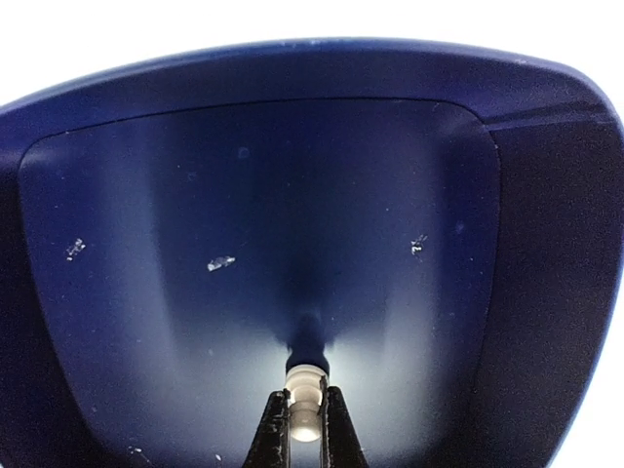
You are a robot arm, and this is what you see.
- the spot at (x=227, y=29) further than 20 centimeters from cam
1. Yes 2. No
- 2
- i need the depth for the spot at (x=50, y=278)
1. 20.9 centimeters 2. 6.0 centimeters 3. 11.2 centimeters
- 3
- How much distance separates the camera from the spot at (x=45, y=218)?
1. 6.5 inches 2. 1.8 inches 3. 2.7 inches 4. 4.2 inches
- 4
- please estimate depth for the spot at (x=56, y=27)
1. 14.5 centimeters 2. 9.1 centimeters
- 2
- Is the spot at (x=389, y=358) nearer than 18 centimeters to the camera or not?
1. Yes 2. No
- 1
